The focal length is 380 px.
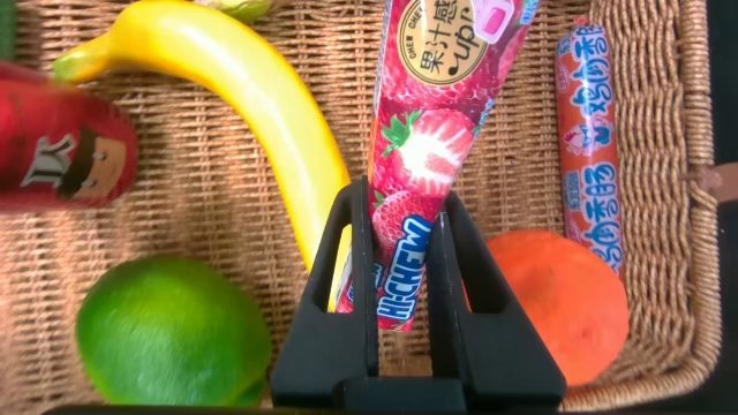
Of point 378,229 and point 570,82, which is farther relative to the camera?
point 570,82

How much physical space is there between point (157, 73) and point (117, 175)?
2.44 inches

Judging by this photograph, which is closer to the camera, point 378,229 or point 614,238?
point 378,229

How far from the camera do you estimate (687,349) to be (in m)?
0.19

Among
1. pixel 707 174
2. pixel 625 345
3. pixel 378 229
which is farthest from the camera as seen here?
pixel 625 345

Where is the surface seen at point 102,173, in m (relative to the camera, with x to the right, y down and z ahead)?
(-0.108, -0.015, 0.151)

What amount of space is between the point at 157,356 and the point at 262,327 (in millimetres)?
45

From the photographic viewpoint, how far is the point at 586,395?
17.2cm

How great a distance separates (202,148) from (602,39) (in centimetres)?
22.8

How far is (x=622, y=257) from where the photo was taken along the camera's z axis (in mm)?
210

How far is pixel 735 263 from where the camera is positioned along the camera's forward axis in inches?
10.27

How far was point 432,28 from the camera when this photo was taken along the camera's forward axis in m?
0.07

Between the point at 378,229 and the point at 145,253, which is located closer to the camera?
the point at 378,229

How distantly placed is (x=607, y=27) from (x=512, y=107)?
0.07 m

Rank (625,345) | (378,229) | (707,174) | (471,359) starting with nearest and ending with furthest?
(471,359), (378,229), (707,174), (625,345)

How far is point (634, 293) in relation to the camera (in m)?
0.21

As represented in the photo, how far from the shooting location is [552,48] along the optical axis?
22.9 cm

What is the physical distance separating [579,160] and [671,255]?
67mm

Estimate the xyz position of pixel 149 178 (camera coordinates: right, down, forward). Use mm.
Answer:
(-112, -17, 192)

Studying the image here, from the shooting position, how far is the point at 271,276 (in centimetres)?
20.4

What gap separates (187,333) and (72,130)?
3.33 inches

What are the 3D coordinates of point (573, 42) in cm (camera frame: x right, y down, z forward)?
(11.8, -9.6, 21.1)

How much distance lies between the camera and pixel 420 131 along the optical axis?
8.9cm
